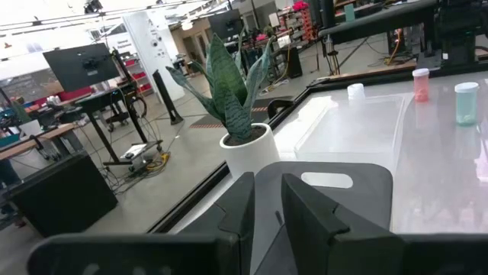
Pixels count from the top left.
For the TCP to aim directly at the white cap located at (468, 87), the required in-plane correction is 10.8 inches to the right and 0.4 inches up.
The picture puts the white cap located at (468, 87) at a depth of 12.4 inches.
